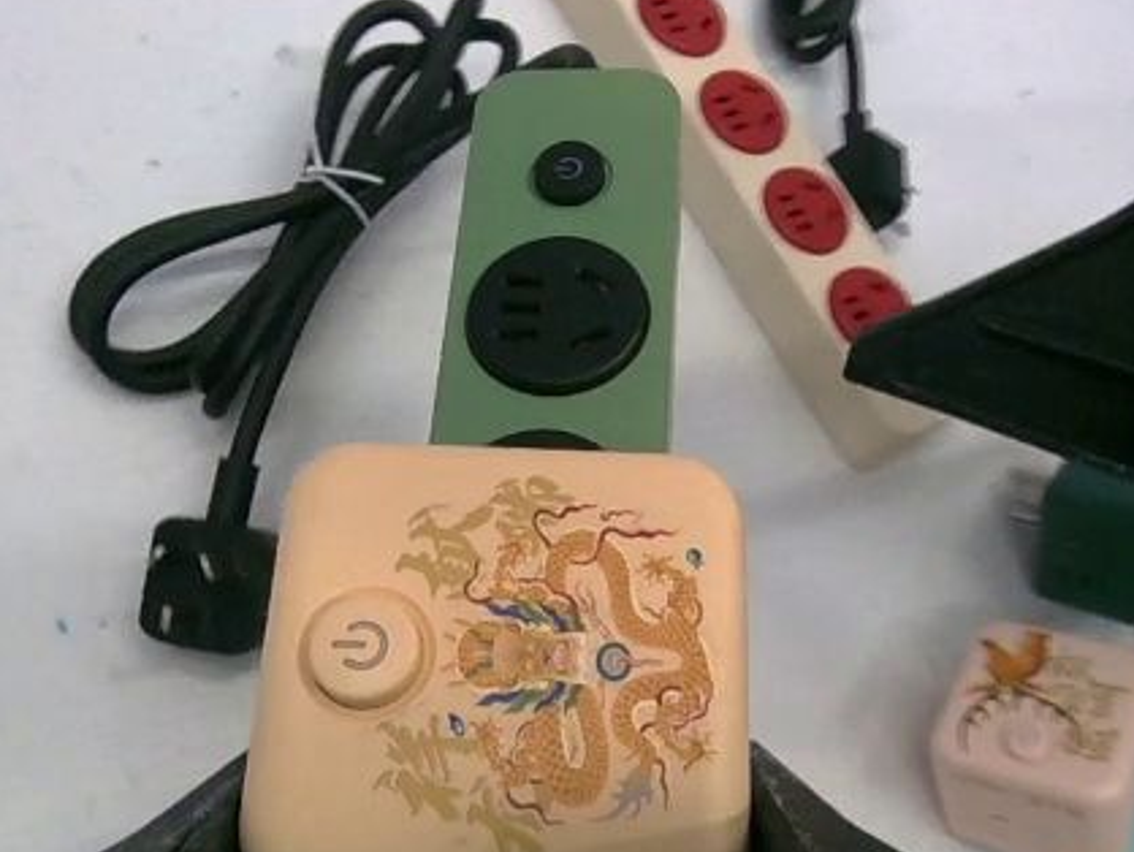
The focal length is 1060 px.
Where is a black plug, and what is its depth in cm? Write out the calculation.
Position in the image: (869, 164)
Edge pixels: (846, 185), (901, 146)
Span in pixels = √((901 - 846)² + (185 - 146)²) = 67 px
True span ≈ 2.7 cm
Depth = focal length · true span / span in pixels = 1060 · 2.7 / 67 = 42.7 cm
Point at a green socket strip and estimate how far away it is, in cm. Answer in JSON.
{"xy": [557, 362], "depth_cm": 18.0}
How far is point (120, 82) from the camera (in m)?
0.34
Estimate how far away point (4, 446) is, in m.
0.30
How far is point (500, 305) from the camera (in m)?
0.19
